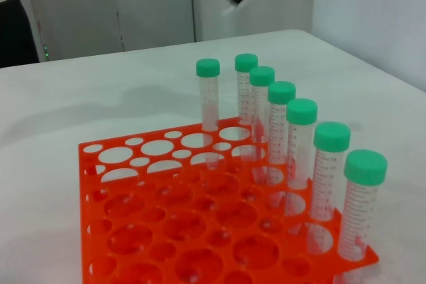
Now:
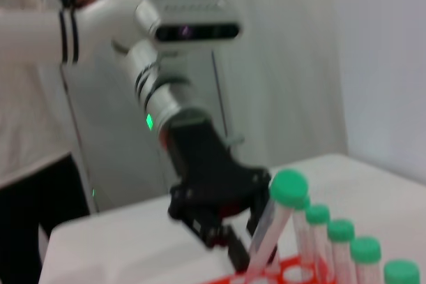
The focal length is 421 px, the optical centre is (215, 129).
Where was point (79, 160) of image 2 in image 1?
[29, 11]
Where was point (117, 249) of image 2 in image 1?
[58, 99]
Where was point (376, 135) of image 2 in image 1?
[341, 12]
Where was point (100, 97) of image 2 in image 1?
out of view
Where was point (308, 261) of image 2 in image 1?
[246, 122]
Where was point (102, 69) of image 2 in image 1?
out of view
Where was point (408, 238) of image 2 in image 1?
[350, 114]
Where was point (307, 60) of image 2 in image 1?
out of view
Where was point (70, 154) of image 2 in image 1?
out of view
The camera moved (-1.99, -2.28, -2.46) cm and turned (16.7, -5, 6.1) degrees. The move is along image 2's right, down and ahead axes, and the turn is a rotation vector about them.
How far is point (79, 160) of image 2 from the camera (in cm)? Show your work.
Match in image 1: (29, 11)
Lens distortion: small
With the camera's turn undone = (29, 11) rotated by (-16.7, 5, -6.1) degrees = (72, 155)
Disparity in x = 72 - 79 = -7 px, too small to triangulate
Depth by eye ≈ 212.7 cm
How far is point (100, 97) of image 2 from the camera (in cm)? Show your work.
Match in image 1: out of view, so can't triangulate
Depth by eye ≈ 211.5 cm
